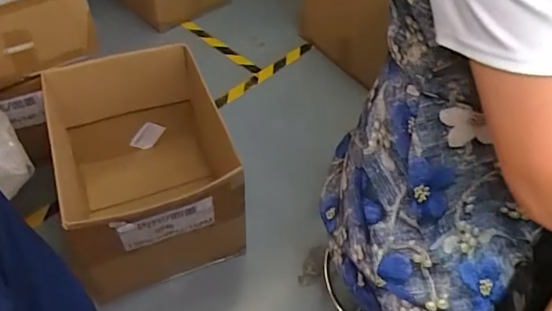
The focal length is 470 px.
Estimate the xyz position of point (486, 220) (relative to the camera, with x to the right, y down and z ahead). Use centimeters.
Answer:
(28.3, 8.7, 63.0)

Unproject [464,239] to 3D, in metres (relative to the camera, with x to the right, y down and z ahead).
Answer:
(0.248, 0.110, 0.616)

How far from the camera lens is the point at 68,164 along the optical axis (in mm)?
1216

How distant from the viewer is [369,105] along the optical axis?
25.76 inches

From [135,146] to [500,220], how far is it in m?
1.03

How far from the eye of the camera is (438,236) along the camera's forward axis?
23.69 inches

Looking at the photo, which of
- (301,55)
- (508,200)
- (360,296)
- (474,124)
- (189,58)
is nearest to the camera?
(474,124)

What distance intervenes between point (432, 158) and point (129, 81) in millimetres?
886

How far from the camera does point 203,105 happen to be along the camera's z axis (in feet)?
4.05

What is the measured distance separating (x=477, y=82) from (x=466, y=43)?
4.4 cm

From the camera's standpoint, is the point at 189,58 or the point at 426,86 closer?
the point at 426,86

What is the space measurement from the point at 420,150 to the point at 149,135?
942 mm

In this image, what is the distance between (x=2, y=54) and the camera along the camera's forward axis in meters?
0.99

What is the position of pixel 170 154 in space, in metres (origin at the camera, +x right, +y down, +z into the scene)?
(-0.305, -0.004, 1.355)

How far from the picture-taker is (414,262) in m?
0.63

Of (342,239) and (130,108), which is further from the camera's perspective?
(130,108)

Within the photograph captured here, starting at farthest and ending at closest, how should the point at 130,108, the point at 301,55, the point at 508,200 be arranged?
1. the point at 301,55
2. the point at 130,108
3. the point at 508,200

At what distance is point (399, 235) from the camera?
0.64 meters

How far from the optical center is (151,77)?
4.006ft

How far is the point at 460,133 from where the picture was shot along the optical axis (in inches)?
21.74

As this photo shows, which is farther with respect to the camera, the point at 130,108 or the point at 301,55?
the point at 301,55

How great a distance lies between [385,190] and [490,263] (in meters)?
0.16

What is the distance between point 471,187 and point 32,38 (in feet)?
2.99
